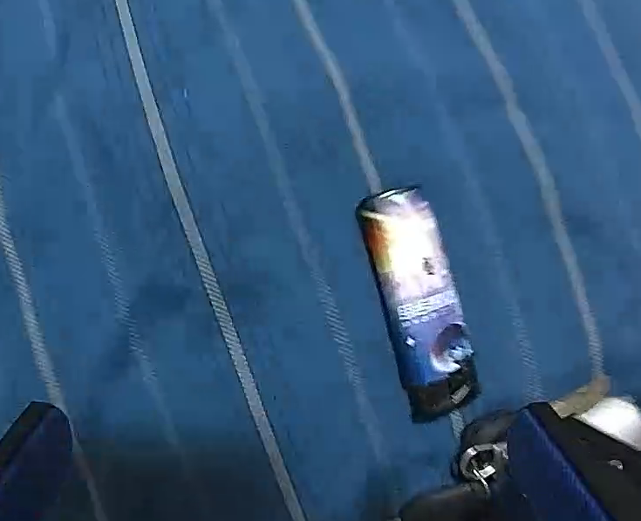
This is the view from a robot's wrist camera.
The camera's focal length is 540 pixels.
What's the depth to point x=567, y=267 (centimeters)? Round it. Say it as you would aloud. Twenty centimetres.
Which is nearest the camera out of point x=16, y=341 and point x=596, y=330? Point x=16, y=341.
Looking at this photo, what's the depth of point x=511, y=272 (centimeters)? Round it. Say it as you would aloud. Twenty centimetres.
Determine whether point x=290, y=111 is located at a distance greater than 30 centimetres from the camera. No.
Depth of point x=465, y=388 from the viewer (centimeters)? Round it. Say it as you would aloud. Eighteen centimetres.
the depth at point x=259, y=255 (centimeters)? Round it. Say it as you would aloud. Eighteen centimetres.
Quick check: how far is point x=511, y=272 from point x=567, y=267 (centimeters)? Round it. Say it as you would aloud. Three centimetres.
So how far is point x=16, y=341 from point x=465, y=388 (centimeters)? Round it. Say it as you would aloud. Sixteen centimetres.
